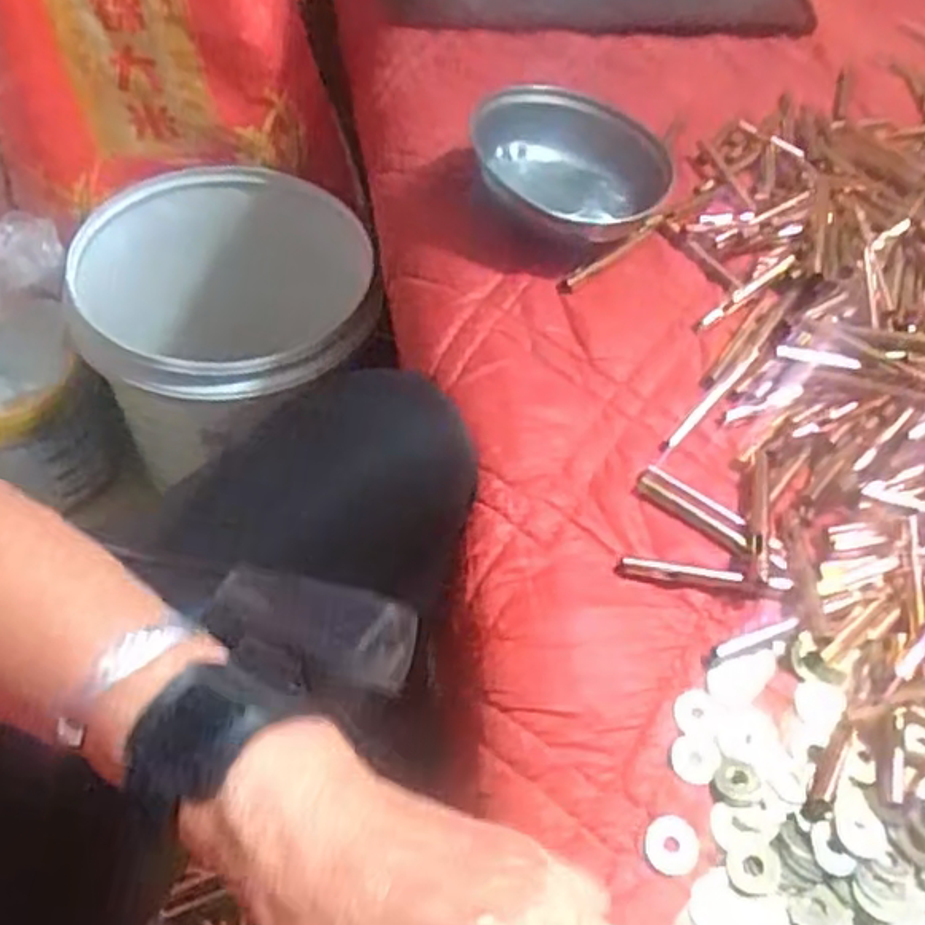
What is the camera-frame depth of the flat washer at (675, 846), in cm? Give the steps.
Edges: (671, 814), (671, 877)
Physical size across the line of sight ≈ 2.7 cm
Size in pixels = 877 − 814 = 63 px
Focal length ≈ 900 px
Distance from the camera = focal length × physical size / size in pixels = 900 × 2.7 / 63 = 38.6 cm
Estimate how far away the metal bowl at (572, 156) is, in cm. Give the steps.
Edges: (476, 165), (673, 165)
Physical size across the line of sight ≈ 13.6 cm
Size in pixels = 673 − 476 = 197 px
Distance from the camera = focal length × physical size / size in pixels = 900 × 13.6 / 197 = 62.1 cm
